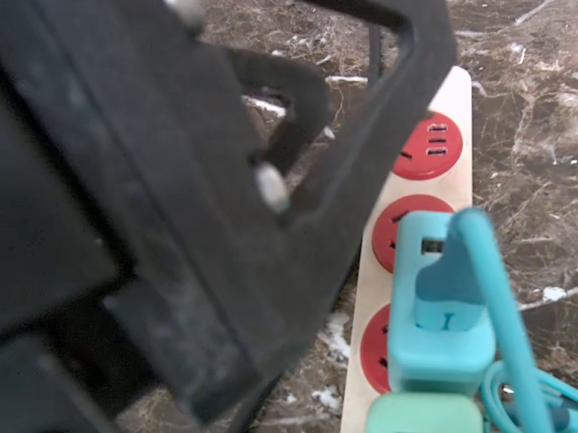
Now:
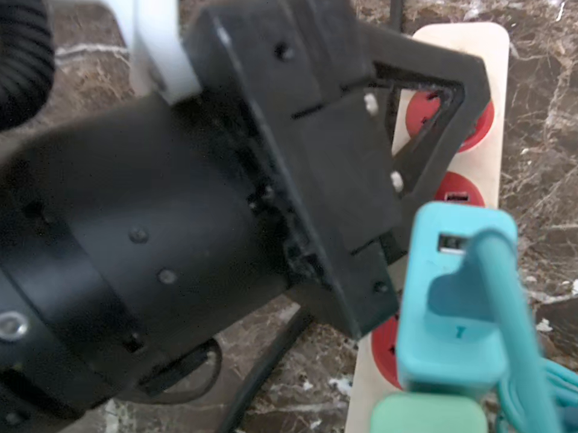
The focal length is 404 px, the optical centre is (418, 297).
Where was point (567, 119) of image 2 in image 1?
[532, 146]
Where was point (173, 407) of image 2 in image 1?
[157, 426]
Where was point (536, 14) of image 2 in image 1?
[500, 59]
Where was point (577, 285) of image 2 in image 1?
[547, 292]
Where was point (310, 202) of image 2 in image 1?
moved
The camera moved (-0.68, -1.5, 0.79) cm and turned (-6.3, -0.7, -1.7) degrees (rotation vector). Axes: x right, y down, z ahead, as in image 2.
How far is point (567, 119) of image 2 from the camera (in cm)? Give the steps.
Same point in image 1: (532, 146)
Lens distortion: small, but non-square pixels can throw off triangulation
Depth by eye ≈ 19.5 cm
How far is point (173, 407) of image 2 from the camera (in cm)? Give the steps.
Same point in image 1: (157, 426)
Lens distortion: small, but non-square pixels can throw off triangulation
Depth by eye ≈ 17.9 cm
